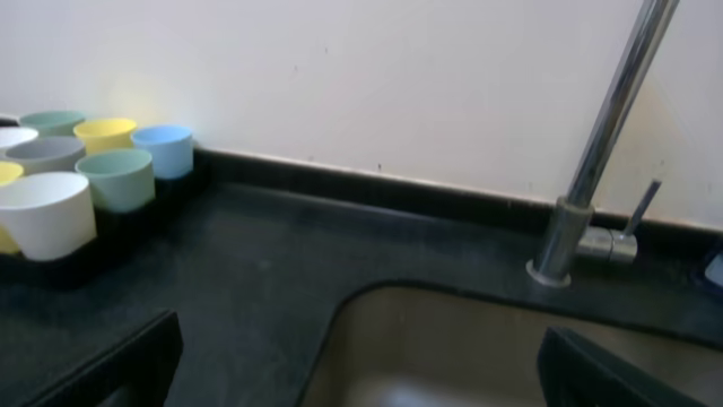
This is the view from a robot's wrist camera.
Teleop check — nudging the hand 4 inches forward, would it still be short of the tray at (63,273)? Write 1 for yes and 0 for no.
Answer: 1
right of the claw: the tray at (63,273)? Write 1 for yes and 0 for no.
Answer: 0
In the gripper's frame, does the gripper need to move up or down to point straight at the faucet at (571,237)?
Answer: down
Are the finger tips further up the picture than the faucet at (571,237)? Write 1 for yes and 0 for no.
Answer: 0
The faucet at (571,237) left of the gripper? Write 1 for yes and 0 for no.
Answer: 0
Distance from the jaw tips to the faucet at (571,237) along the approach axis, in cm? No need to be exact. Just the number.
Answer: 26
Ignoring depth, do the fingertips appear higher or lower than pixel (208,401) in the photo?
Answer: higher
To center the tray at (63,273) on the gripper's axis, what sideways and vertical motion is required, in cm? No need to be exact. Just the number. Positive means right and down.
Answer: -29, 15
